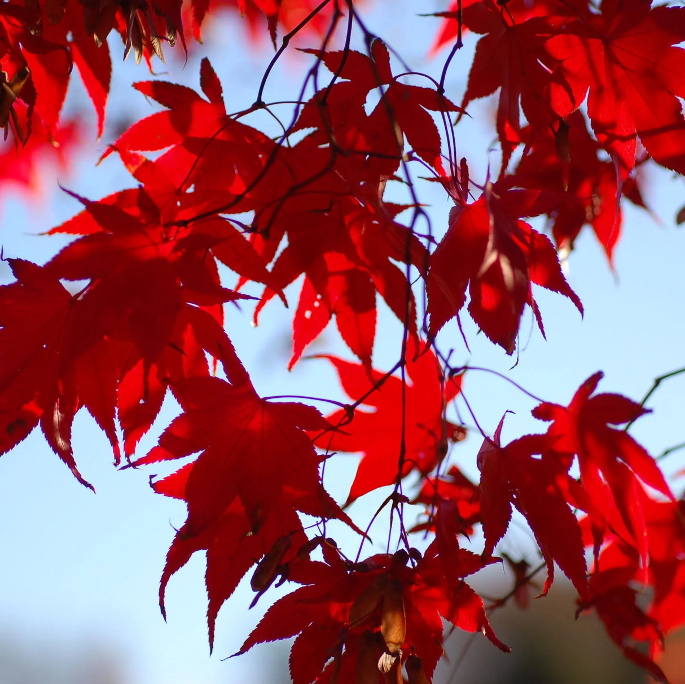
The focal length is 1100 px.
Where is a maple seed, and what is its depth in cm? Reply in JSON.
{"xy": [393, 616], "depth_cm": 26.6}
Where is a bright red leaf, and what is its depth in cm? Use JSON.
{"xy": [392, 422], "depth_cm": 34.0}
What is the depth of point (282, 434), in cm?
29.0
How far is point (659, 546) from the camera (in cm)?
39.0
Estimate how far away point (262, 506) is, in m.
0.282
